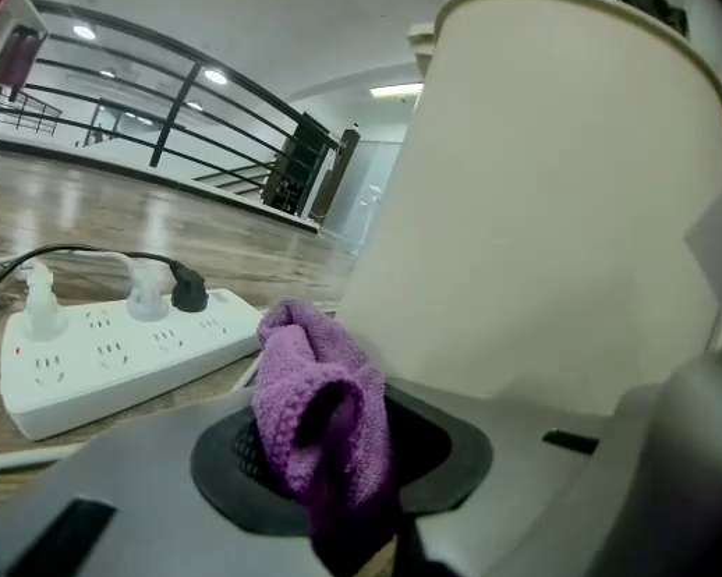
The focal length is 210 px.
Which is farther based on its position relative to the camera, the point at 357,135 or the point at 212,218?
the point at 357,135

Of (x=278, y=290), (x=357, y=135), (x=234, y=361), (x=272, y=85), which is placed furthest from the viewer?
(x=272, y=85)

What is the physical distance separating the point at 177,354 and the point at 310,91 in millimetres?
4058

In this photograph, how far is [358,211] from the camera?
13.347 ft

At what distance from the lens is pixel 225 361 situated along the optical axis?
136mm

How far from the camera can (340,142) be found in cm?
202.2

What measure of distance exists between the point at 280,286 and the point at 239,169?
2.983 metres

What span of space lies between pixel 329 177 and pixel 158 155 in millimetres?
1598

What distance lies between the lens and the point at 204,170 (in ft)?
6.645

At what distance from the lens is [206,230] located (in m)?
0.475

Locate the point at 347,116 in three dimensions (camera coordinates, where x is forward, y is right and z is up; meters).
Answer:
(3.725, -0.195, 3.682)

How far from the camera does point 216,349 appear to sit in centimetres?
12.7

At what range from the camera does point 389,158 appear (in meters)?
3.802

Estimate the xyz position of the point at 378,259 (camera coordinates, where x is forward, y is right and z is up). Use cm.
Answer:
(14.6, 1.2, 2.0)

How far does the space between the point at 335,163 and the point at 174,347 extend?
93.25 inches

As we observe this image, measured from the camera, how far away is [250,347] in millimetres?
163

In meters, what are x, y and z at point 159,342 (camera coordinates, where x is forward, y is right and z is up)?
(0.099, -0.128, -0.037)

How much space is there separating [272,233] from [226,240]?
481 mm

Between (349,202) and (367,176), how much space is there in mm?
665

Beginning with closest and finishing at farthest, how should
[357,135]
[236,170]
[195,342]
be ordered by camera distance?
[195,342] < [357,135] < [236,170]

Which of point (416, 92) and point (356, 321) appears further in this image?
point (416, 92)

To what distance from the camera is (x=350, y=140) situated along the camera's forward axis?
78.67 inches

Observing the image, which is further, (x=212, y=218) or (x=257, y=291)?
(x=212, y=218)
